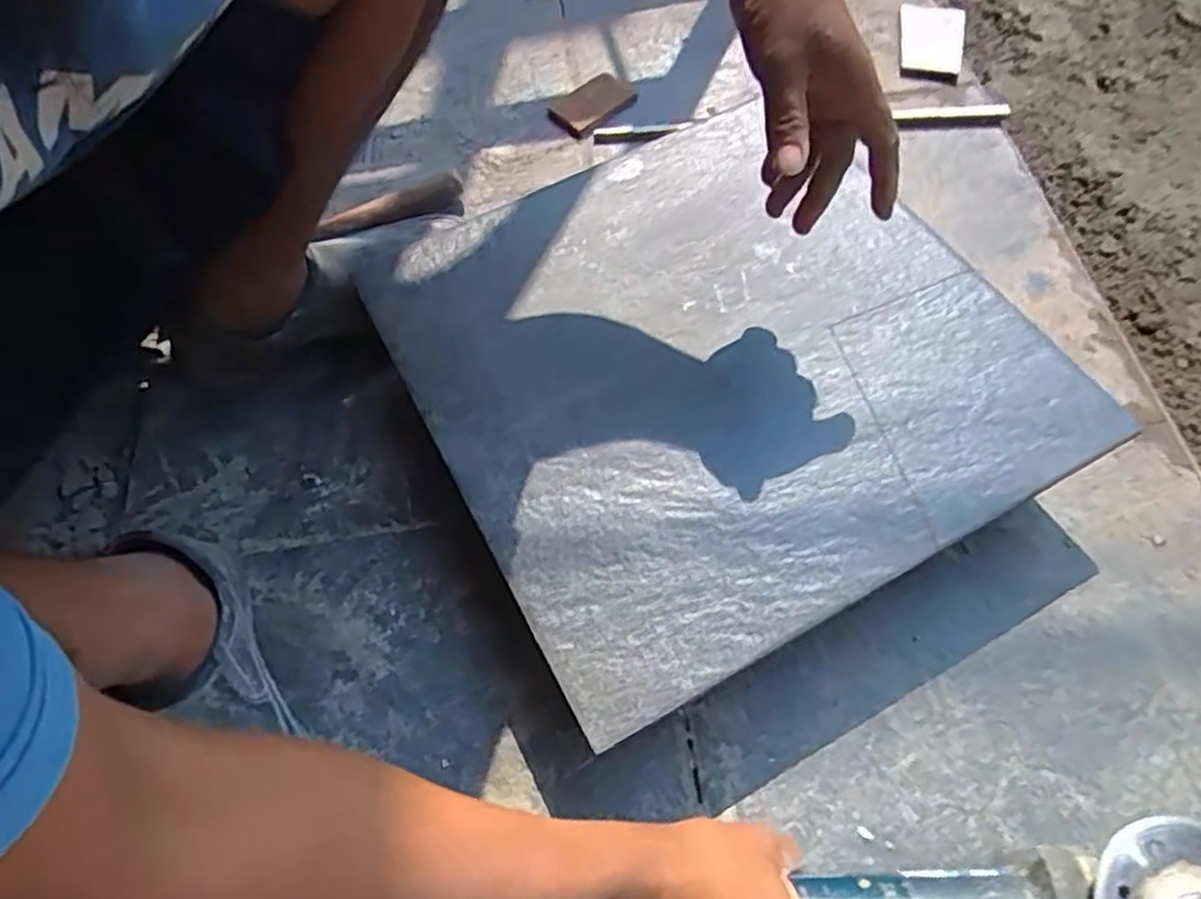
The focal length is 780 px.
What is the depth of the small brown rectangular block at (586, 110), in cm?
80.2
